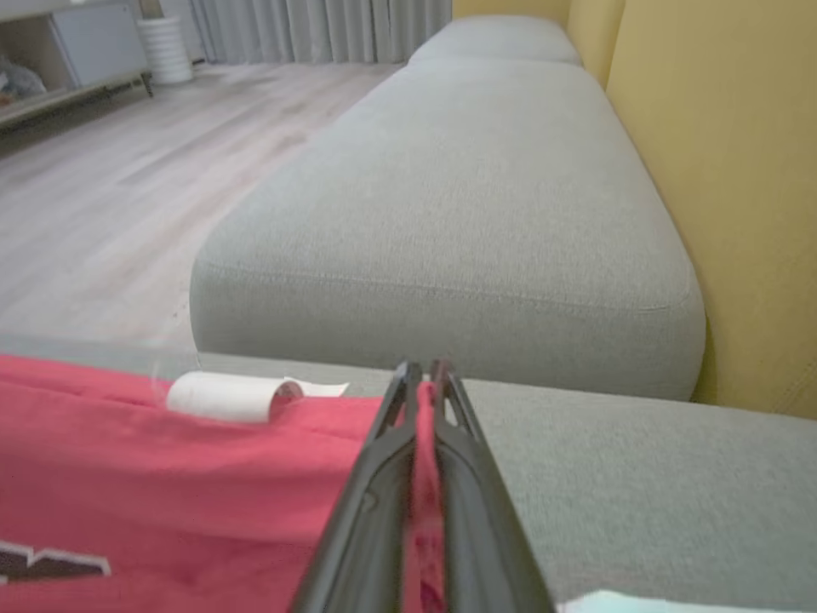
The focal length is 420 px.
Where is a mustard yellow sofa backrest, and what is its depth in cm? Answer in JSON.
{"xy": [789, 99], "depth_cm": 34.6}
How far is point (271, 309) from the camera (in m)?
0.43
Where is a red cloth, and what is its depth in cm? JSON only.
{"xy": [51, 479], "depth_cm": 15.9}
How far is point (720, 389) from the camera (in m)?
0.41
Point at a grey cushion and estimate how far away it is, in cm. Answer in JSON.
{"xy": [459, 235], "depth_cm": 42.4}
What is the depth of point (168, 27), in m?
2.41
